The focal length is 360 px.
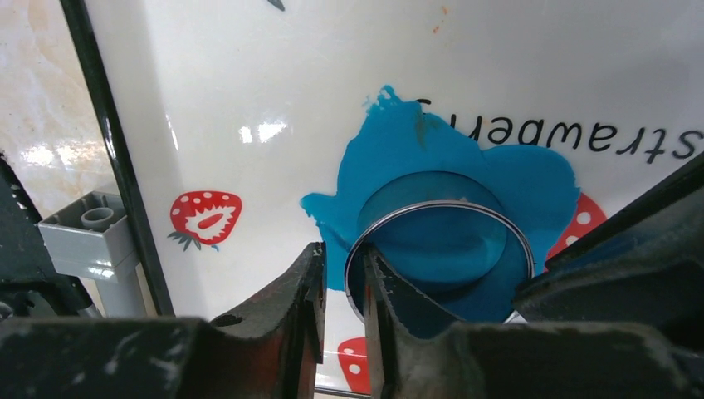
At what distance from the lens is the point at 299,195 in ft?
0.540

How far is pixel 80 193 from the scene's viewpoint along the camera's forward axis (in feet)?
0.608

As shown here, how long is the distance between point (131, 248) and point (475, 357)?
186 millimetres

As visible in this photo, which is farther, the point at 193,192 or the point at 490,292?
the point at 193,192

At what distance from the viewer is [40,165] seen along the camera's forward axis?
18.0cm

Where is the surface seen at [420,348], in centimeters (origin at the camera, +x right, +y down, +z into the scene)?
(0.9, 1.8, 4.5)

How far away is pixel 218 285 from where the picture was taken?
0.198 meters

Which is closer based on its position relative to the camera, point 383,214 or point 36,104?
point 383,214

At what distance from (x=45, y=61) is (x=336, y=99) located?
0.128 meters

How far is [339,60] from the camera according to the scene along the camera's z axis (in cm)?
13.4

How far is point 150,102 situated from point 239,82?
4.2cm

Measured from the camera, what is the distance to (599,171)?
0.142 metres

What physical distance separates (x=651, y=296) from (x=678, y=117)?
8.4 centimetres

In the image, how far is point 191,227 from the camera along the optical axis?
181mm

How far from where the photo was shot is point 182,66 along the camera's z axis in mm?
143

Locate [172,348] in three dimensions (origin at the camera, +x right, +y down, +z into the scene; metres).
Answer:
(-0.017, 0.014, 0.034)

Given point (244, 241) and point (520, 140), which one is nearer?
point (520, 140)

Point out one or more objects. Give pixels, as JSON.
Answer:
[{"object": "thin round metal ring cutter", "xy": [437, 191]}]
